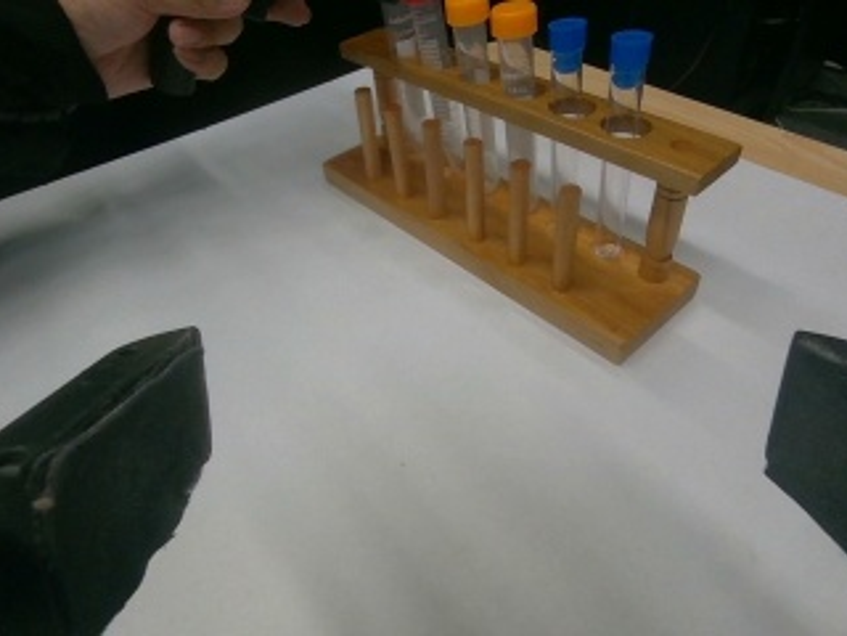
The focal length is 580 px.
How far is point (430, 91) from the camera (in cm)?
31.8
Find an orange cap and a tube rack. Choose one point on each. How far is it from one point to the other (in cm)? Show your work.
Orange cap: at (517, 30), depth: about 26.1 cm
Tube rack: at (604, 298), depth: about 28.1 cm
Gap across the image: about 12.9 cm
Depth gap = 28.1 - 26.1 = 2.0 cm
Straight-line distance = sqrt(gap across the image^2 + depth gap^2) = sqrt(12.9^2 + 2.0^2) = 13.1 cm
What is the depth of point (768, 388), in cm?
25.4
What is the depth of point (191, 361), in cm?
8.1
